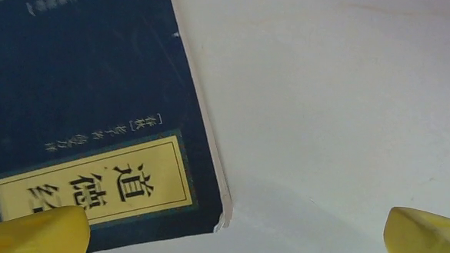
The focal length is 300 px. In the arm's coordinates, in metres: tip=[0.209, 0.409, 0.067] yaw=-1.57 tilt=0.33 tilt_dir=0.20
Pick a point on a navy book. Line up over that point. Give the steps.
Navy book: at (88, 84)
Going straight down, the gripper lands at: (243, 171)
Offset right in the picture ~ -0.068 m
Offset up in the picture ~ 0.041 m
Picture right, in the arm's axes = (cos(yaw), sin(yaw)) = (cos(-1.57), sin(-1.57)) = (0.001, -1.000)
Picture up, in the arm's axes = (-sin(yaw), cos(yaw)) = (1.000, 0.001)
Move = offset right * picture right + offset up * picture up = -0.068 * (0.001, -1.000) + 0.041 * (1.000, 0.001) = (0.041, 0.068) m
Goal = tip + move = (0.209, 0.409) + (0.041, 0.068) = (0.250, 0.477) m
Length of the move = sqrt(0.041**2 + 0.068**2) = 0.079 m
Lined up to begin with (within 0.02 m)? 0.079 >= 0.02, so no
